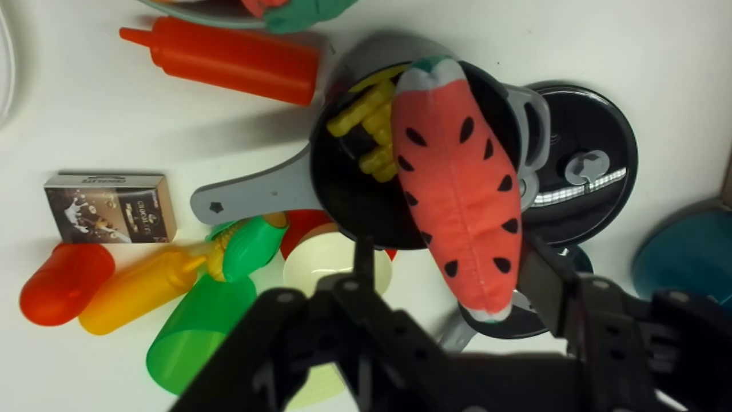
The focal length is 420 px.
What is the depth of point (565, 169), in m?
0.289
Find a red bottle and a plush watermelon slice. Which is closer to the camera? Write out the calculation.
Red bottle: pixel (234, 60), depth ≈ 24.2 cm
Plush watermelon slice: pixel (457, 189), depth ≈ 15.9 cm
Depths: 15.9 < 24.2
Closer: plush watermelon slice
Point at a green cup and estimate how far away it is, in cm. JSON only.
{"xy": [189, 349], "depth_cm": 33.8}
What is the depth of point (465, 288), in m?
0.171
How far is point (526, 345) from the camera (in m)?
0.428
